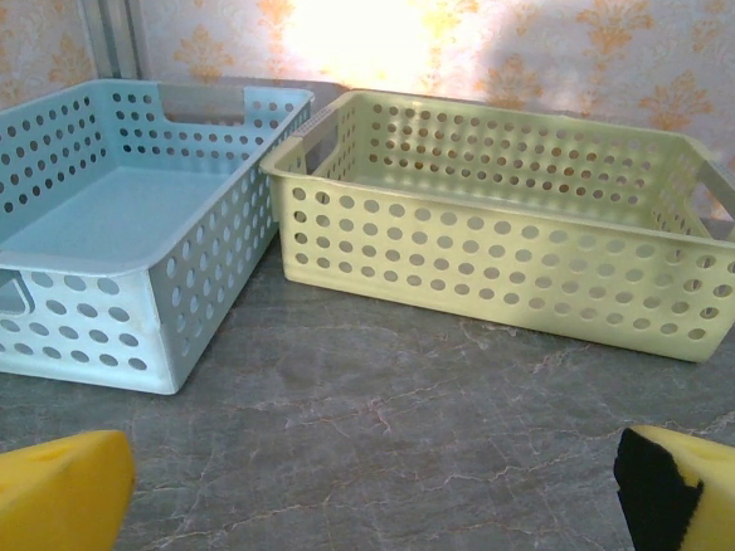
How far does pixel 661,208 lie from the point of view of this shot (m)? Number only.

0.411

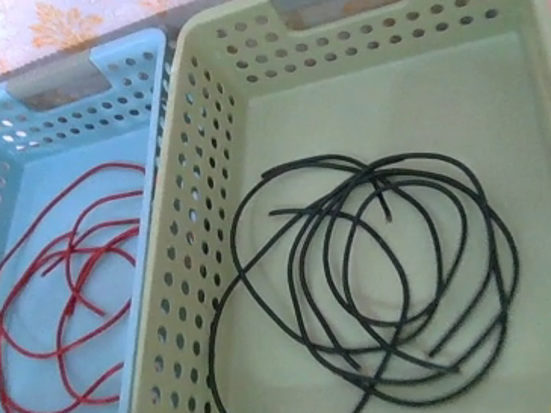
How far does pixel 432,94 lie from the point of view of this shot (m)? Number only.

0.374

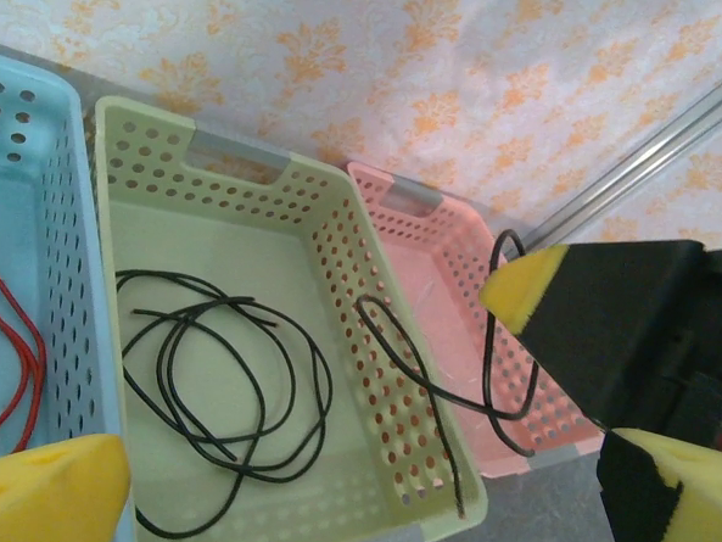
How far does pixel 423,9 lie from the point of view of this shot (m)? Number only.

0.353

